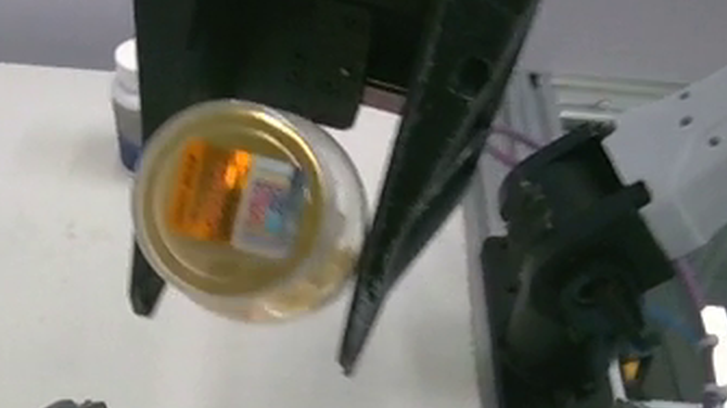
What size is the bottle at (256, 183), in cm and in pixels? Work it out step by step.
Actual size: about 4.2 cm
Edges: (218, 314), (278, 112)
Apparent size = sqrt((278 - 218)^2 + (314 - 112)^2) = 211 px
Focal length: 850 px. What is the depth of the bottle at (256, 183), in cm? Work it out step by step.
Distance = focal length * actual size / apparent size = 850 * 4.2 / 211 = 16.9 cm
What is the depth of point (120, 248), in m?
0.547
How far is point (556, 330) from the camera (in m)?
0.450
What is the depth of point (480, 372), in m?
0.509
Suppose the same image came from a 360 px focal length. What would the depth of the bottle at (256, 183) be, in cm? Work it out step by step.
Distance = focal length * actual size / apparent size = 360 * 4.2 / 211 = 7.2 cm
